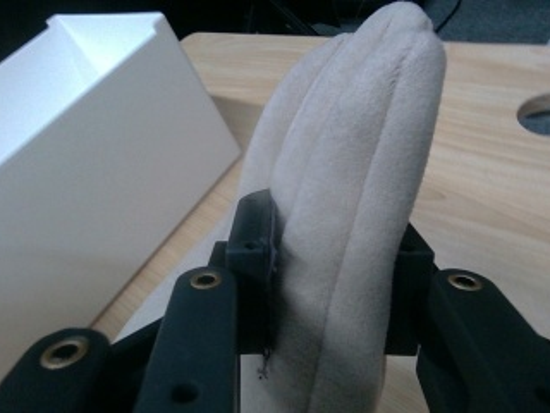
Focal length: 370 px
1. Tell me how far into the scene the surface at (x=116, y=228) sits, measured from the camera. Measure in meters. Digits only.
0.298
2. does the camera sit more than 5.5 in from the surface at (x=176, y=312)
No.
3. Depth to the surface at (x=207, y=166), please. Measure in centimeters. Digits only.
34.8
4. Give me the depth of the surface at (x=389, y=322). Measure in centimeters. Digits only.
7.9
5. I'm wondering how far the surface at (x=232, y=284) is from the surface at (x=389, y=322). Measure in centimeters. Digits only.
3.5
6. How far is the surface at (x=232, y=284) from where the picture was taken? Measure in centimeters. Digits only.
6.8
